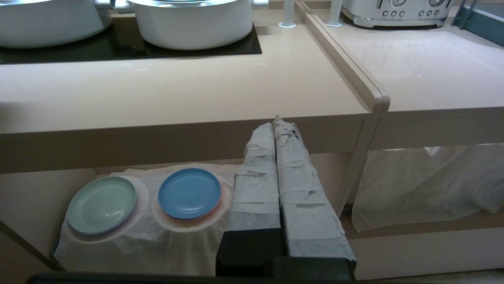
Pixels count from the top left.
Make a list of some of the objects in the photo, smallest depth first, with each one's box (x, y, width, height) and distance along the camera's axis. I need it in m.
- silver cooking pot: [0, 0, 268, 50]; 0.576 m
- blue-gray dish rack: [452, 0, 52, 47]; 0.692 m
- black induction cooktop: [0, 18, 262, 46]; 0.695 m
- white cloth: [55, 164, 185, 112]; 0.717 m
- white cloth: [352, 144, 152, 88]; 0.768 m
- green plate: [67, 177, 70, 58]; 0.774 m
- blue plate: [158, 168, 63, 52]; 0.803 m

